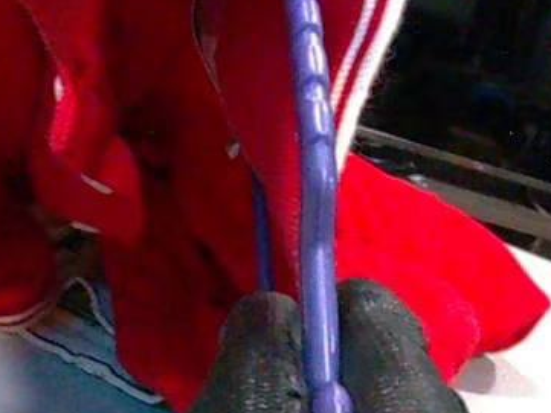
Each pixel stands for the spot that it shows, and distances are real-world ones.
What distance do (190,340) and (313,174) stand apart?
16.9 centimetres

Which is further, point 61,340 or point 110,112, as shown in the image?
point 61,340

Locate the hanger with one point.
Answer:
(318, 198)

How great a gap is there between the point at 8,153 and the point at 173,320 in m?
0.091

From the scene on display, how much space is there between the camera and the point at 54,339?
0.254 metres

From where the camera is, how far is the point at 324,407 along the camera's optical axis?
0.229 ft

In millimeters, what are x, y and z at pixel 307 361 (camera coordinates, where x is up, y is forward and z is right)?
(-19, 75, 4)

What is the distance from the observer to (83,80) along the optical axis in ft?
0.526

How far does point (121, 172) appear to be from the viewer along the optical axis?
0.187 m

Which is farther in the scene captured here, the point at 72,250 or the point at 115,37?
the point at 72,250

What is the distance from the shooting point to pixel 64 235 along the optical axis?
0.952 ft

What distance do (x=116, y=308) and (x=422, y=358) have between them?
20.4 cm

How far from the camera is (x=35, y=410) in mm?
214

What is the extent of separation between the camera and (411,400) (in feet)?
0.213

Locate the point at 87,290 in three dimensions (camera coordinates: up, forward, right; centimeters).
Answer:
(-3.9, 27.9, -8.6)

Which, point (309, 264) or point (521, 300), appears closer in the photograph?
point (309, 264)

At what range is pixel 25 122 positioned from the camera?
19.8cm
